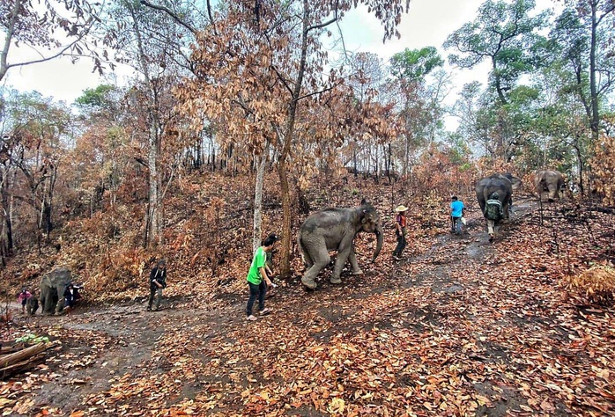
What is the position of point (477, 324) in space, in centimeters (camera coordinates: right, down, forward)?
(303, 206, 548)

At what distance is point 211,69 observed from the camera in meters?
7.73

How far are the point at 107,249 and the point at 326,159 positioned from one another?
1293cm

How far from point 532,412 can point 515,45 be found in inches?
1158

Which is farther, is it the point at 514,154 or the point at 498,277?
the point at 514,154

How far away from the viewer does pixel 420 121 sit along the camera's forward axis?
25.6 metres

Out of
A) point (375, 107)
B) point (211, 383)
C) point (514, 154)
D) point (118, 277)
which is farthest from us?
point (514, 154)

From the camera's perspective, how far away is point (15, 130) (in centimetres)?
1838

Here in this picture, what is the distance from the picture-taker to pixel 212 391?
14.7 ft

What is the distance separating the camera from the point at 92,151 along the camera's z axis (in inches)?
958

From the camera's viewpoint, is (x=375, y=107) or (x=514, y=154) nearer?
(x=375, y=107)

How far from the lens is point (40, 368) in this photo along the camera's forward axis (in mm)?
5230

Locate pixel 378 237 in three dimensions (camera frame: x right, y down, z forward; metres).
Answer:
(2.10, 0.85, 9.16)

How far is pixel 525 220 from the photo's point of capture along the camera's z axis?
38.9 ft

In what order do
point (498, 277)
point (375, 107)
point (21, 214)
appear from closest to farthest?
point (498, 277)
point (375, 107)
point (21, 214)

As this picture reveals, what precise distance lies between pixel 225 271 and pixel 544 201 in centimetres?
1483

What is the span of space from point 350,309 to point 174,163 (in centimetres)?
1284

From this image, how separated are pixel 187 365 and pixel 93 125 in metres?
28.9

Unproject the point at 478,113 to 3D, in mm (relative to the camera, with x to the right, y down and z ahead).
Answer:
(13777, -7685, 24812)

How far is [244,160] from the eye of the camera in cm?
1028

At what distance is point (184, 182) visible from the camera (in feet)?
57.1

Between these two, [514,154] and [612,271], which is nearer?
[612,271]

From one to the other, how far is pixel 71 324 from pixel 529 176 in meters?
22.0
